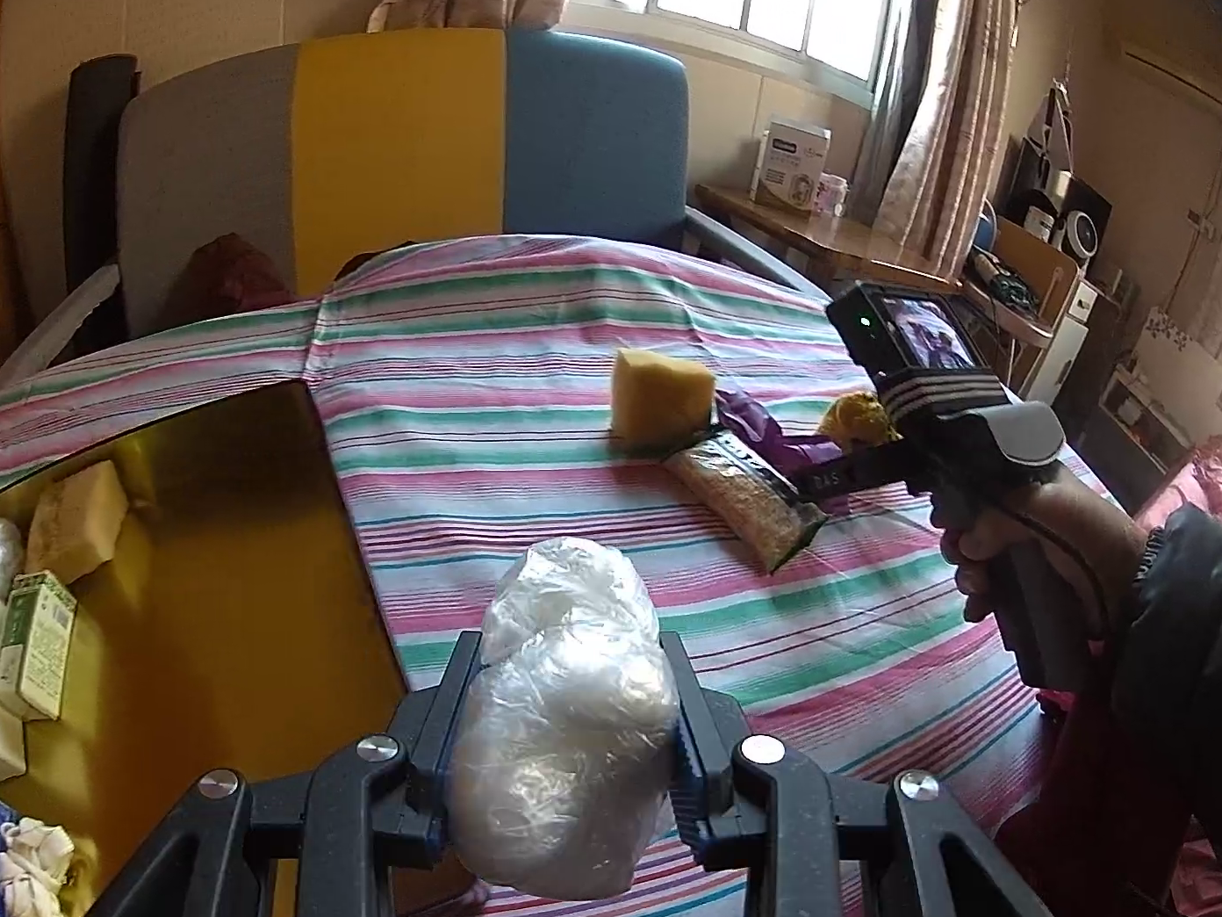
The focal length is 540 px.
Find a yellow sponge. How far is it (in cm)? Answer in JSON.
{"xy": [664, 399], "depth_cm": 32.9}
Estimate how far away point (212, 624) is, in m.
0.215
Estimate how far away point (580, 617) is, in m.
0.099
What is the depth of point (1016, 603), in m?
0.175
